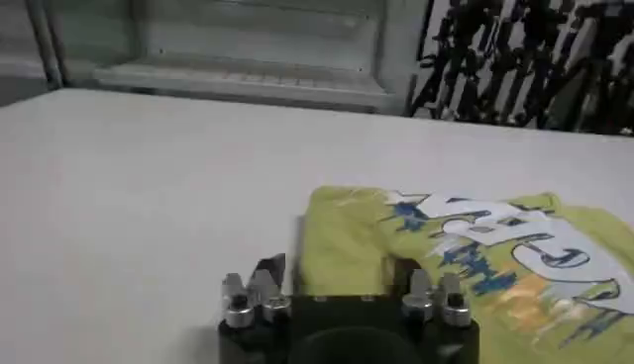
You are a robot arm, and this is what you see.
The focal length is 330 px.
Of point (146,318) and point (167,62), which has the smaller depth? Answer: point (146,318)
i need the depth for point (413,129)
In centimetres, please. No need to be exact. Answer: 55 cm
Camera distance of point (221,239) in centimetres? No need to be exact. Answer: 25 cm
From point (221,239), how far is point (428,102) in centimetres? No need to be exact. Answer: 119 cm
Which would the camera see as farther away: point (576,202) or point (428,102)? Answer: point (428,102)
How far from the camera would you say point (369,40) is in centimetres? No need to be exact. Answer: 128 cm
How far do you reckon point (576,202) is from point (413,129) in centimetres? No need to be exact. Answer: 25 cm
Using depth, how far is point (167,62) from point (369,40) in centimetres? No need to be exact. Answer: 75 cm
